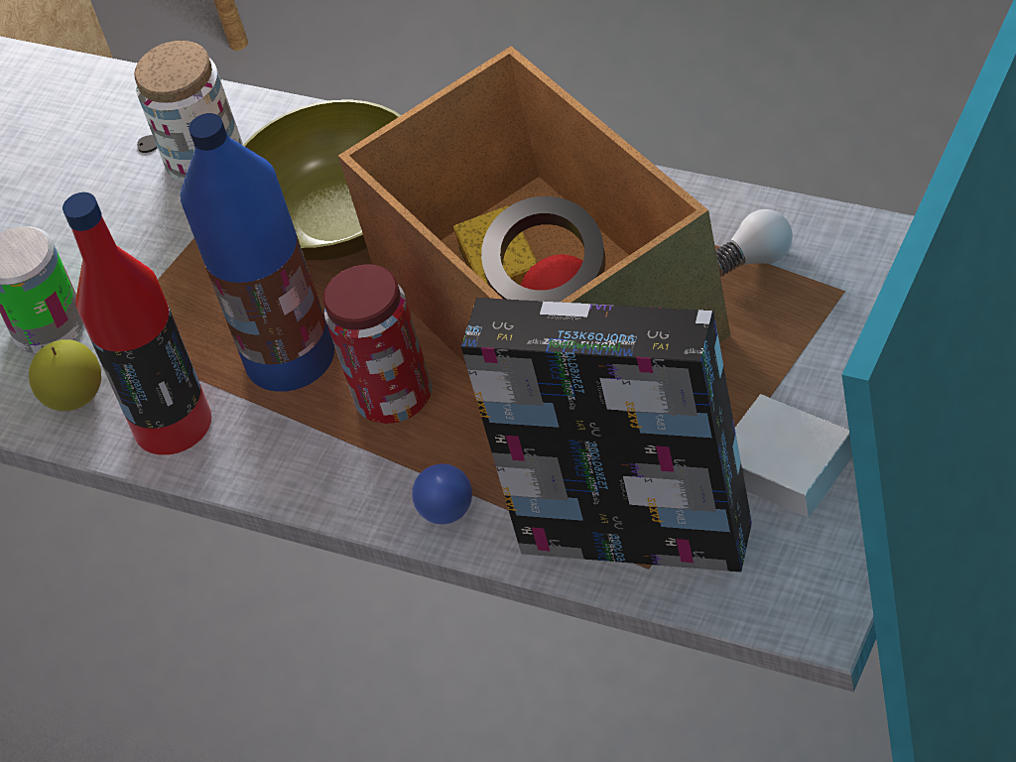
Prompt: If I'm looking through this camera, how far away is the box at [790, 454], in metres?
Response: Depth: 2.41 meters.

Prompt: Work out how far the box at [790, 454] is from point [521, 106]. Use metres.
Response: roughly 0.47 meters

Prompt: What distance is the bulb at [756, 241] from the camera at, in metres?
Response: I'd say 2.56 meters.

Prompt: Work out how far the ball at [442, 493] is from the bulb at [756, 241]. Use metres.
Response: The distance is about 0.39 meters.

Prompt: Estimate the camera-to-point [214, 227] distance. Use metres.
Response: I'd say 2.43 meters.

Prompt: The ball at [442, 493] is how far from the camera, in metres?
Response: The camera is 2.43 meters from the ball at [442, 493].

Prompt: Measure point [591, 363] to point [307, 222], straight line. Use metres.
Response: It's about 0.62 meters.

